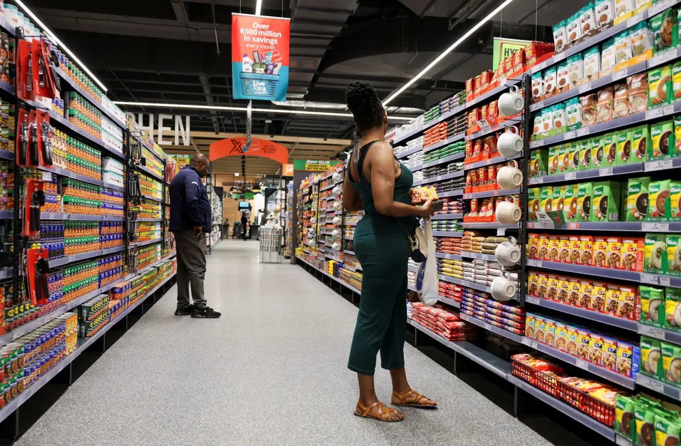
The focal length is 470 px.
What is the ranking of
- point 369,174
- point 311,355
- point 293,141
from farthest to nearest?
point 293,141 > point 311,355 > point 369,174

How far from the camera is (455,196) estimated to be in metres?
4.12

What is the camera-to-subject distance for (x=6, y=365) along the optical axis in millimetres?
2205

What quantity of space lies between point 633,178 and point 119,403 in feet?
10.1

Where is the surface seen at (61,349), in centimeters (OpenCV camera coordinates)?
(-175, 80, 294)

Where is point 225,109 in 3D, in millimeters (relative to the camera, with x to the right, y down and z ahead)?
(-3291, -3236, 13430)

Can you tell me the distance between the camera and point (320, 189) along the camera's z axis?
9.94 metres

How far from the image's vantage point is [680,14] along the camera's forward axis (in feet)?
6.29

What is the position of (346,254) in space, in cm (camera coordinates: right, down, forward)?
(11, 53, 782)

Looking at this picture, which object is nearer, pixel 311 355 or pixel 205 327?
pixel 311 355

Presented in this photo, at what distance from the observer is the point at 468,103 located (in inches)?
144

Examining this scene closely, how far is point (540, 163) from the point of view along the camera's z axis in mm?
2818

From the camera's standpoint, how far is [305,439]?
2.39 m

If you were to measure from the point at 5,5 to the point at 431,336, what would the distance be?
352 centimetres

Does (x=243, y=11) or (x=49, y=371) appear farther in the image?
(x=243, y=11)

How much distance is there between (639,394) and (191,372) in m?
2.80

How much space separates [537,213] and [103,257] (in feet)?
12.9

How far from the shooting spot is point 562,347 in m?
2.54

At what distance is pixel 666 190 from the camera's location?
195cm

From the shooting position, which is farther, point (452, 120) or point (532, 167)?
point (452, 120)

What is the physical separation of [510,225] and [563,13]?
595 cm

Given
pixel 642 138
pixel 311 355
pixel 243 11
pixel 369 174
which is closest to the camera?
pixel 642 138

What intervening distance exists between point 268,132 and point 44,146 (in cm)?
1639
